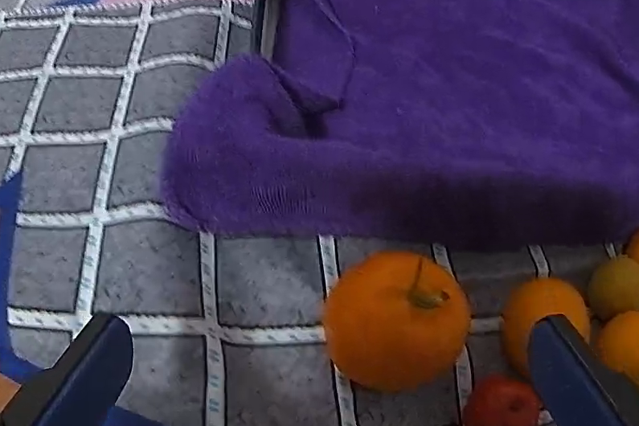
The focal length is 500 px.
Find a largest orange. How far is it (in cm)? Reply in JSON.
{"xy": [395, 316], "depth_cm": 12.7}
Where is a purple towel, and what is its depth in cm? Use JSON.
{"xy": [462, 88], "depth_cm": 23.1}
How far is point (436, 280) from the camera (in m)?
0.135
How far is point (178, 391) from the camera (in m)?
0.130
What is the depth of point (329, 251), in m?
0.171
